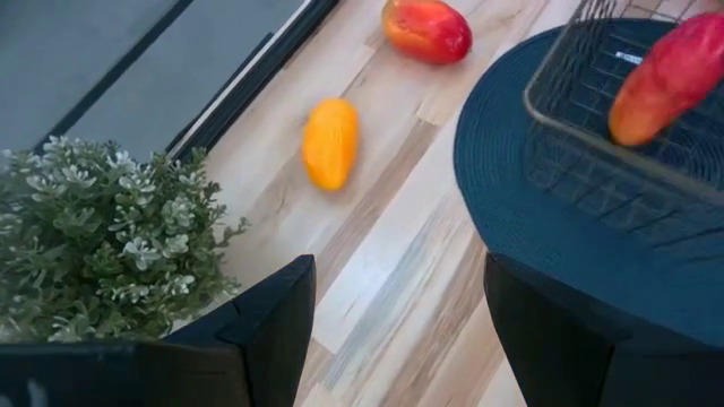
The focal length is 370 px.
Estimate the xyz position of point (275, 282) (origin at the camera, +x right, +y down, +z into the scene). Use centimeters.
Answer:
(-2.1, 1.8, 8.6)

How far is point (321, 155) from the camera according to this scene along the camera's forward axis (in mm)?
381

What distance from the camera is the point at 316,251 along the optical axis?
1.303 feet

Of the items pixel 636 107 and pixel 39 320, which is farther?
pixel 636 107

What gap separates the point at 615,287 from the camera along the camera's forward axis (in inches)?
13.64

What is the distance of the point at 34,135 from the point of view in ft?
5.341

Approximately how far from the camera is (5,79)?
5.794 ft

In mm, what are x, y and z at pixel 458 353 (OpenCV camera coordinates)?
(88, 139, 347)

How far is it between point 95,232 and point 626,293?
43.8 cm

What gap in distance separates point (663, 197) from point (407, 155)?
0.861 ft

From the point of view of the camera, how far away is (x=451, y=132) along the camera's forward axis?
42.5cm

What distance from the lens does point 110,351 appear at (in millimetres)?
36

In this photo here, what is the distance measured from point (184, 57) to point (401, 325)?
1.762m

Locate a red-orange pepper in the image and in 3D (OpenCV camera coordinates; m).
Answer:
[668, 74], at (0.264, -0.116, 0.316)

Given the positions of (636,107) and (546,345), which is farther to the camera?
(636,107)

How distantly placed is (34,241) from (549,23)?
0.555 m

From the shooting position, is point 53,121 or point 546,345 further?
point 53,121

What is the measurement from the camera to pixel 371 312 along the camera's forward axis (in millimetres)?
369
